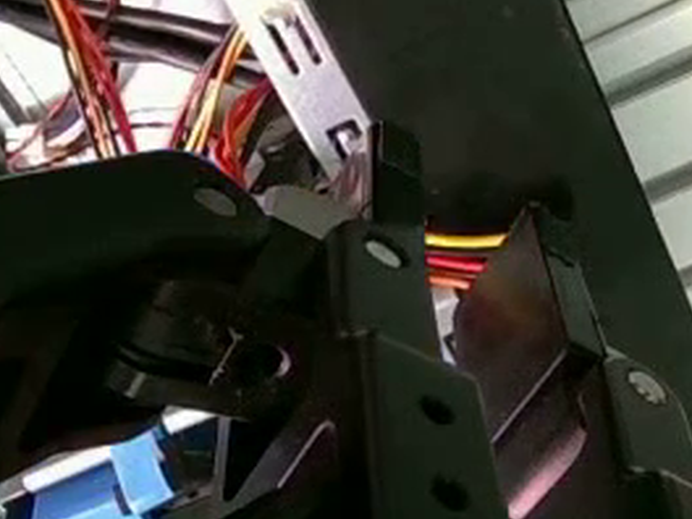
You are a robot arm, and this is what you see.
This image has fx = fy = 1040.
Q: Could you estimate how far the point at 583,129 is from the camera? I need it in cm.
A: 16.9 cm
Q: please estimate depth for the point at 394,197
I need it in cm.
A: 13.6 cm
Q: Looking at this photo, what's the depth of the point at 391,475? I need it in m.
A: 0.082 m
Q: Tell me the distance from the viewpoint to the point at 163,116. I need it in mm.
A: 344 mm
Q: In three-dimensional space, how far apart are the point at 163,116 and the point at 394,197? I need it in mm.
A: 222 mm
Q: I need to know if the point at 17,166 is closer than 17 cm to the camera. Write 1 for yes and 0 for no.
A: 0
